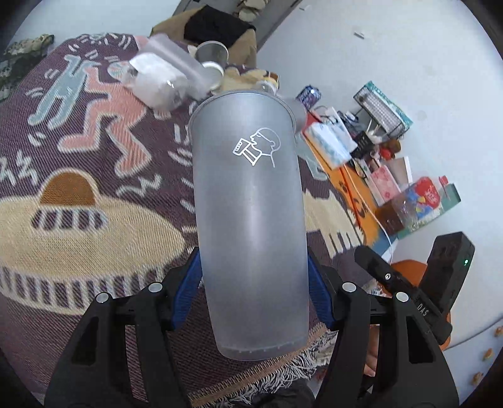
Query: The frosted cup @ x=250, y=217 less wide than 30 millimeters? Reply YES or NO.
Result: NO.
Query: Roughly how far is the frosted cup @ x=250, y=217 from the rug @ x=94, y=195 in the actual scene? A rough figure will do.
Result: 158 millimeters.
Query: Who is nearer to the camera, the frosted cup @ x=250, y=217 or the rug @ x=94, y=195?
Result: The frosted cup.
